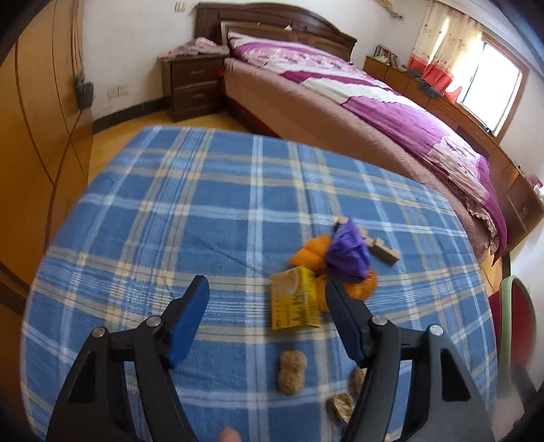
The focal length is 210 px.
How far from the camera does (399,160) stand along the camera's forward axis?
61.6cm

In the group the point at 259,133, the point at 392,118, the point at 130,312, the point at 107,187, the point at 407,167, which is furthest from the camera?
the point at 259,133

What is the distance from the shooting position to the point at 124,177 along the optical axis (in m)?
0.185

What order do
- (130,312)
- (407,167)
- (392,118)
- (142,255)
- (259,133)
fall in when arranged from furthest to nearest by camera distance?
(259,133) > (392,118) > (407,167) > (142,255) > (130,312)

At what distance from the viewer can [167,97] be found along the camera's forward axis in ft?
4.040

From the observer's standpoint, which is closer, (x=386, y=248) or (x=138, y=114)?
(x=386, y=248)

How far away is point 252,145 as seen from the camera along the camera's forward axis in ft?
0.841

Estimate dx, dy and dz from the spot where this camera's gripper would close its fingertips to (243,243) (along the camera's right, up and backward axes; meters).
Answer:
(-0.021, 0.020, -0.038)

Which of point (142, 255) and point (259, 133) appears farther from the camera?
point (259, 133)

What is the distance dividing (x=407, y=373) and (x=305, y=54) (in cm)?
208.3

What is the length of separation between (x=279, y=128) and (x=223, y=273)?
3.465ft

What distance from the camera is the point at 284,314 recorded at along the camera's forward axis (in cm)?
12.5

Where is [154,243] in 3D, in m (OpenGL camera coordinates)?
(-0.094, -0.015, -0.151)

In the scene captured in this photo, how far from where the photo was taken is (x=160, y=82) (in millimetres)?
1223

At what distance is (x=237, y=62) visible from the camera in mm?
1123

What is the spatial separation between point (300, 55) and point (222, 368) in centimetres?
196.5

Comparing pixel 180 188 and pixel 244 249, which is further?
pixel 180 188

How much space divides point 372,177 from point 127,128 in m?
1.713

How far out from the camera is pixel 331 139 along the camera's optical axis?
80.8 centimetres

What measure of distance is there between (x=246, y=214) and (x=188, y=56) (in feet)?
4.848

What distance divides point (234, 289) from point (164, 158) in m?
0.173

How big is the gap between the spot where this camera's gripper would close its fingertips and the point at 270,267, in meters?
0.029

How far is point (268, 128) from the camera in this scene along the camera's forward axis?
1.139 metres

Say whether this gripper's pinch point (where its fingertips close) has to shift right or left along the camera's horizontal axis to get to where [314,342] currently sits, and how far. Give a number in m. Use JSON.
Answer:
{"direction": "right", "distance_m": 0.032}

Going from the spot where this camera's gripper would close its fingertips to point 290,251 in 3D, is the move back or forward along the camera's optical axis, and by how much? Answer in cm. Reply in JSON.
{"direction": "forward", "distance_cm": 4.2}

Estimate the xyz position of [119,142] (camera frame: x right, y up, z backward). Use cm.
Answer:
(-105.4, 57.6, -110.0)

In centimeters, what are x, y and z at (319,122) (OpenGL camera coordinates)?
(21.8, 44.7, -81.9)
